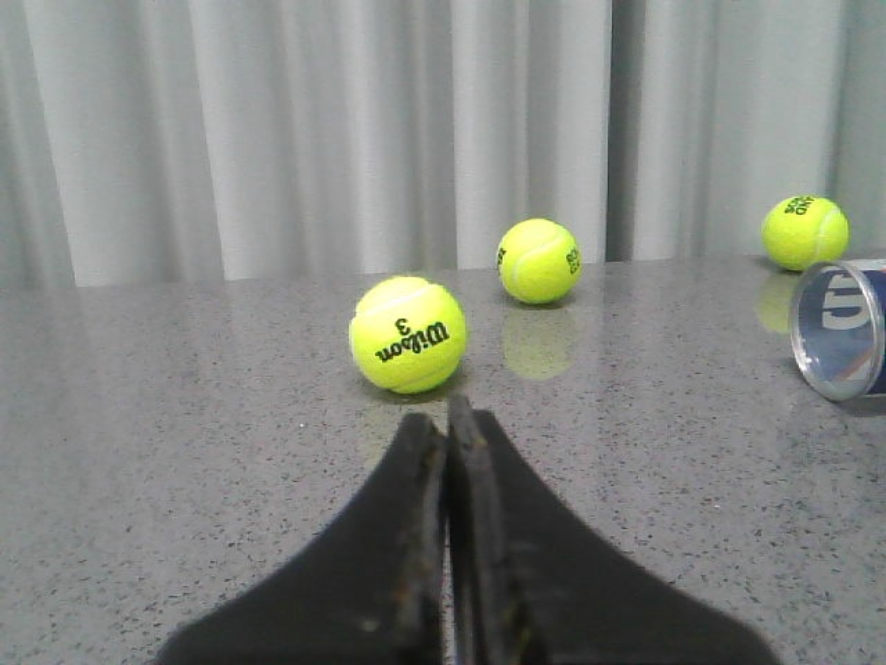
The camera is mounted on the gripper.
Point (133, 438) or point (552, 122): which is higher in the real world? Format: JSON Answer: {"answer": "point (552, 122)"}
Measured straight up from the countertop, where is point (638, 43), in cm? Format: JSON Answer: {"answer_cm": 19.9}
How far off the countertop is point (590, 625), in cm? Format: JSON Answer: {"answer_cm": 12.7}
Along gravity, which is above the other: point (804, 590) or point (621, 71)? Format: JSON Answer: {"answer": "point (621, 71)"}
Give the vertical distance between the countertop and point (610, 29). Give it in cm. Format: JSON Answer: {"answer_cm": 21.1}
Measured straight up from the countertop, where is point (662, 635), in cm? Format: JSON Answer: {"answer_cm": 12.7}
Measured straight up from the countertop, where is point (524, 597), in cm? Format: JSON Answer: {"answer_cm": 12.6}
